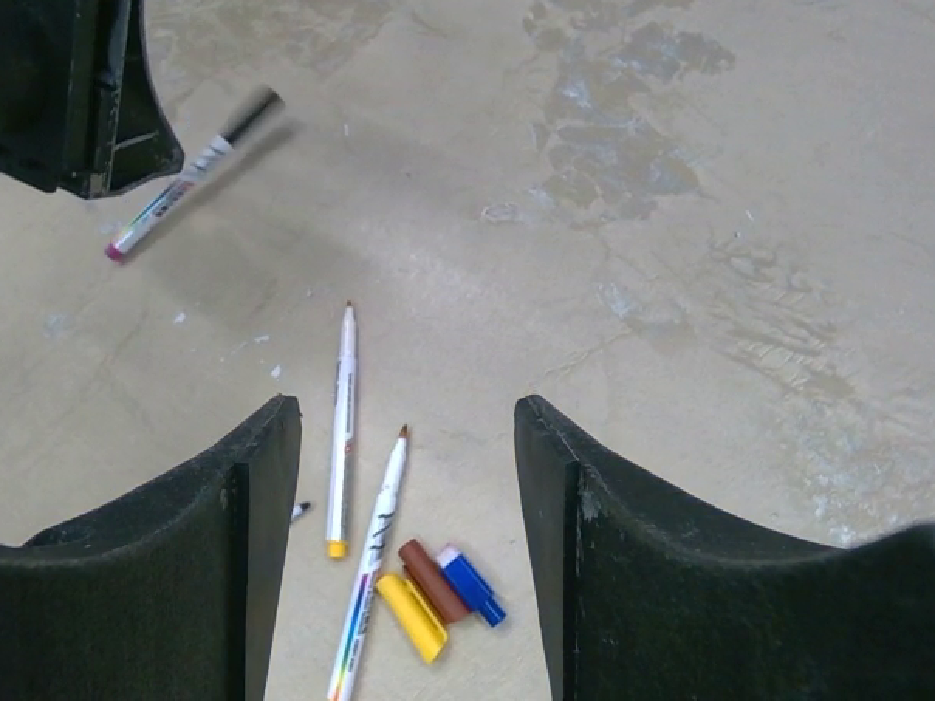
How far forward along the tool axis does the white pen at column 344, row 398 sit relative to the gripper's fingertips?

111 millimeters or so.

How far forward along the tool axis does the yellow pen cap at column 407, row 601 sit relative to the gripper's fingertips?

15 millimeters or so.

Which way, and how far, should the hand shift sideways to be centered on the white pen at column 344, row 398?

34 millimeters left, roughly.

